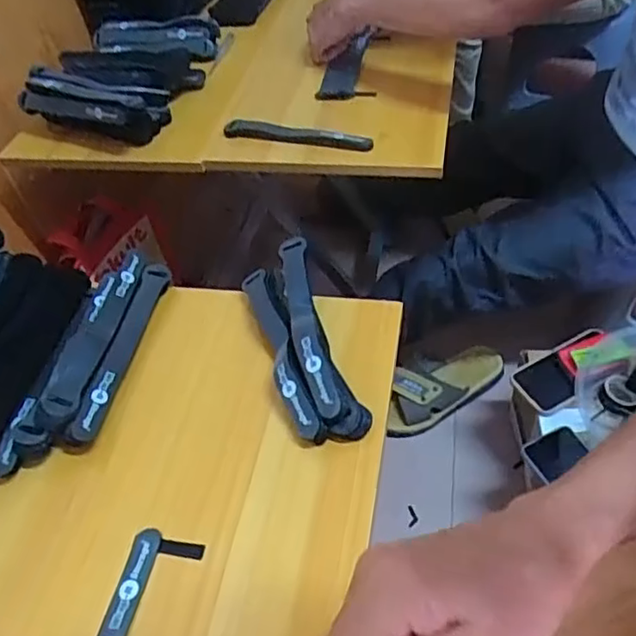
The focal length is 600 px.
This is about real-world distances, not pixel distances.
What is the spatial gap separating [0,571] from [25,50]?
791 millimetres

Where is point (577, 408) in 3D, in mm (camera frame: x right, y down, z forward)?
(361, 125, 820)

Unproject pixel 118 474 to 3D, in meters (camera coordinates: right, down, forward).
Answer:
(-0.162, 0.127, 0.487)

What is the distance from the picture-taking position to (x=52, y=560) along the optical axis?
443 mm

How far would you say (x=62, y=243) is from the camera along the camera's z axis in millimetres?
961

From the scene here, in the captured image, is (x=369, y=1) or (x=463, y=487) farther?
(x=463, y=487)

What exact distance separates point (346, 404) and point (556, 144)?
836 mm

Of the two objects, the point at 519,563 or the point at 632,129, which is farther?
the point at 632,129

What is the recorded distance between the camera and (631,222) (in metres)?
0.81

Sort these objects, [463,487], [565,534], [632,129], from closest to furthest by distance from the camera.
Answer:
[565,534], [632,129], [463,487]

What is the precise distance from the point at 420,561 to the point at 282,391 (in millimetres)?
266

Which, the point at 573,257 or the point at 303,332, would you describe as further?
the point at 573,257

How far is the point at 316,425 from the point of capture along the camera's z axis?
452 mm

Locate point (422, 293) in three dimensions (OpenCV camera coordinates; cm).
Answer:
(15.8, -3.8, 90.1)

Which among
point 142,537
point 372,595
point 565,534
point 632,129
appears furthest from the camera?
point 632,129

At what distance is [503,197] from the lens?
3.993 ft

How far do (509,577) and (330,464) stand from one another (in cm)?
24.6

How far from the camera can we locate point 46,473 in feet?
1.59

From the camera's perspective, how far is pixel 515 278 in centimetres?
88.4

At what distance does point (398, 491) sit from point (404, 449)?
0.08 meters

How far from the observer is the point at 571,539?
0.23 meters

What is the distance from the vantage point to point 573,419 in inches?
32.02

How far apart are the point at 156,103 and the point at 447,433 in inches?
26.98
